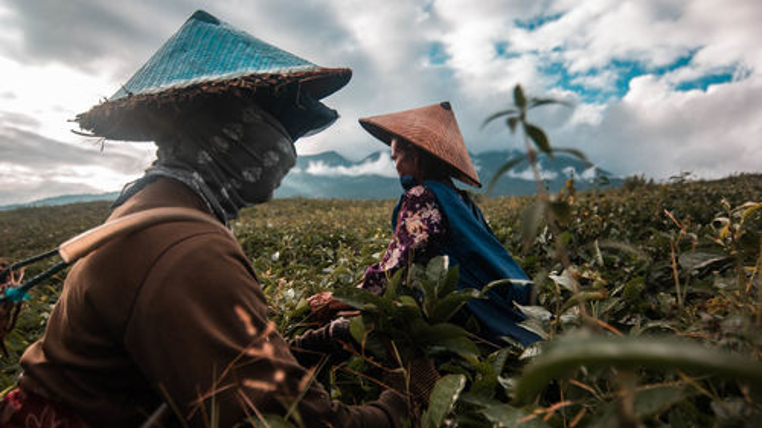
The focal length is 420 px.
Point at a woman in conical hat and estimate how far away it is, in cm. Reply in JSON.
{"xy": [444, 218], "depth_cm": 117.3}
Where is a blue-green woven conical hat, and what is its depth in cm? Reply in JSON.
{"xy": [204, 75], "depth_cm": 80.1}
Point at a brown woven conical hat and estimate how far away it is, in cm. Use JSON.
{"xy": [427, 136], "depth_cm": 126.3}
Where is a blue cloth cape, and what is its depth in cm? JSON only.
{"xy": [480, 264], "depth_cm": 112.8}
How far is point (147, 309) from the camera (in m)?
0.60
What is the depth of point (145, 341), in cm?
60.5
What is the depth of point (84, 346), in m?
0.66
